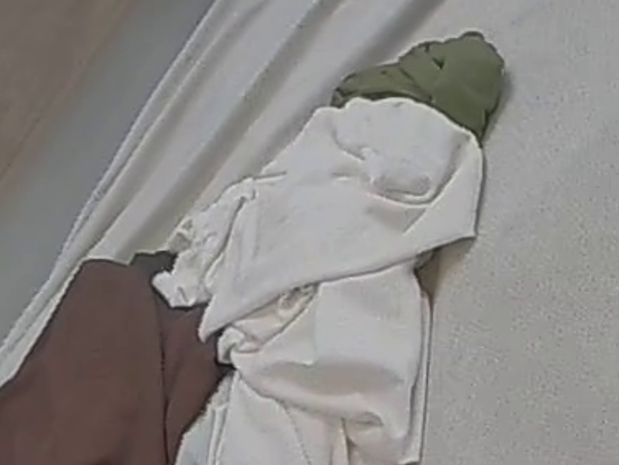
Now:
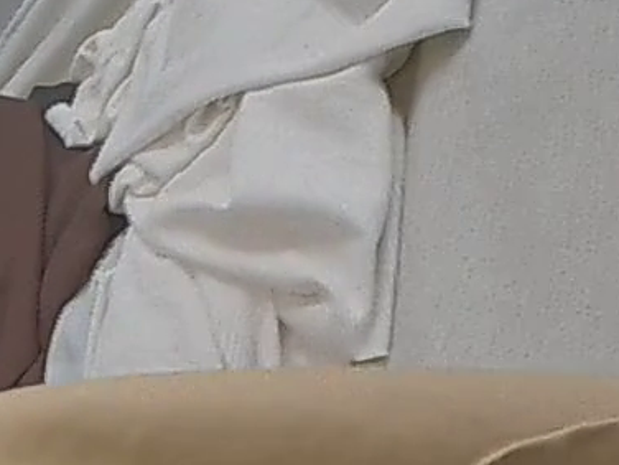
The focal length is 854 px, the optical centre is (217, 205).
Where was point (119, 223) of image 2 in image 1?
[226, 370]
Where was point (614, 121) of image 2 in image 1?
[562, 307]
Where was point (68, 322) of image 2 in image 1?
[190, 442]
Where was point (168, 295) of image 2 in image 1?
[271, 423]
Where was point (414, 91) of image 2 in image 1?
[436, 282]
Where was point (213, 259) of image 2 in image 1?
[300, 398]
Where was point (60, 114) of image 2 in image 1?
[163, 280]
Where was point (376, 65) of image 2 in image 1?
[411, 263]
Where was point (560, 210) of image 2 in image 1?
[527, 365]
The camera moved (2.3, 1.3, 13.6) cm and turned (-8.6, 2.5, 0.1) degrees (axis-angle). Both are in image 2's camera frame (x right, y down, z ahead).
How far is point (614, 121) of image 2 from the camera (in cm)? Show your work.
In image 1: (562, 307)
Lens distortion: too large to triangulate
Depth by eye ≈ 21.7 cm
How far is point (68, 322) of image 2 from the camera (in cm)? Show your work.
In image 1: (190, 442)
Lens distortion: small
With the camera's turn undone = (190, 442) rotated by (8.6, -2.5, -0.1) degrees = (154, 309)
Disparity in x = 154 − 68 = 86 px
Pixels from centre = 154 − 217 = -63 px
Depth = (focal length × move right − pixels from centre × move ahead) ÷ disparity = (854 × 2.3 − (-63) × 13.6) ÷ 86 = (1964.2 − (-856.8)) ÷ 86 = 2821 ÷ 86 = 32.8 cm
